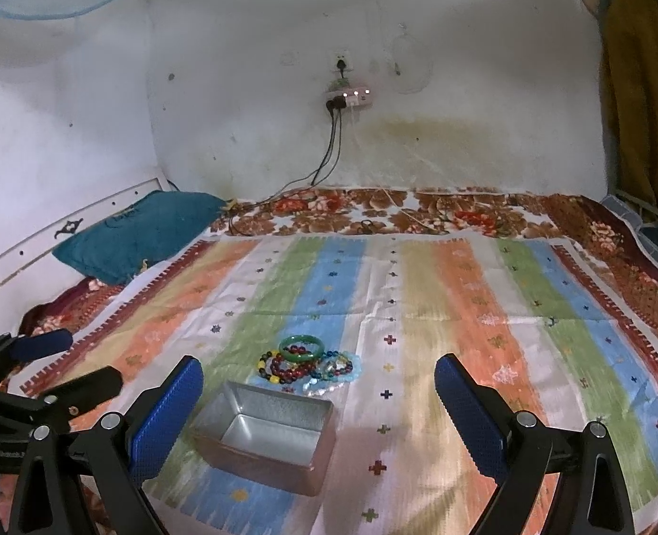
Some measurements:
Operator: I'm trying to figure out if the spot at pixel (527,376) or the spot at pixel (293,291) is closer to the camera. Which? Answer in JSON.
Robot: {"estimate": "spot at pixel (527,376)"}
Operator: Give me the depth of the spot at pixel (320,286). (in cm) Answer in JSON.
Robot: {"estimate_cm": 65.1}
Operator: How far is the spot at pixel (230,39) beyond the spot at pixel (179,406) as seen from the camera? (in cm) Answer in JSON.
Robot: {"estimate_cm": 84.7}
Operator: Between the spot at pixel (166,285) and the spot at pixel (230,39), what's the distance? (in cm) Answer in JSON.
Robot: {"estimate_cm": 107.2}
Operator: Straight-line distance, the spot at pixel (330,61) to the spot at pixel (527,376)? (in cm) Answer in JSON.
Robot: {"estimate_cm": 114.8}
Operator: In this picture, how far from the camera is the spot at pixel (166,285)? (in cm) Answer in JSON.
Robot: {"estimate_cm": 72.4}
